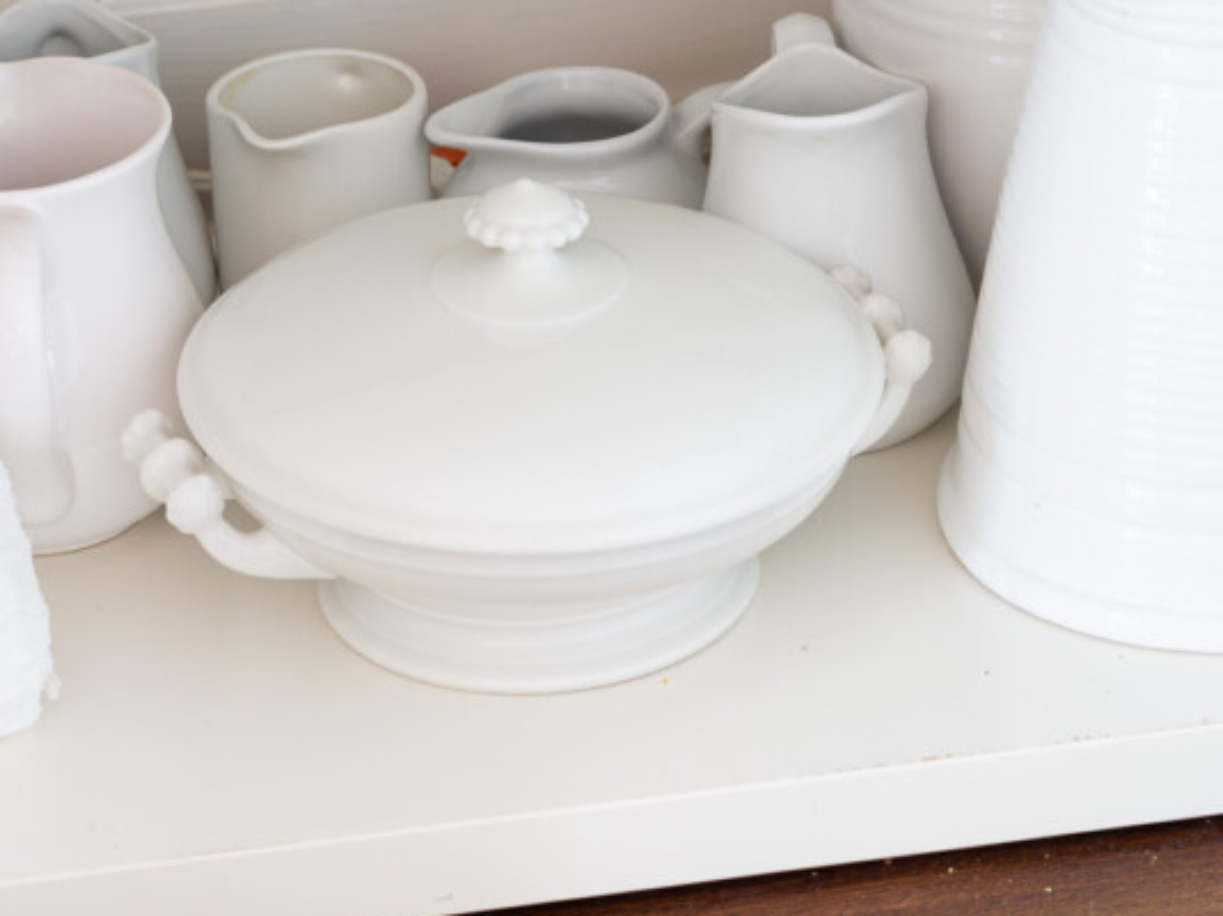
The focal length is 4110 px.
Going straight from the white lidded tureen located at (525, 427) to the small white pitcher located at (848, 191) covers 18 cm.
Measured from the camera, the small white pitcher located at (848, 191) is 145 cm away.
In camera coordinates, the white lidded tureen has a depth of 132 cm.
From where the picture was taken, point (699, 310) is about 137 cm away.
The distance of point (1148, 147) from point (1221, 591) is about 15 cm.
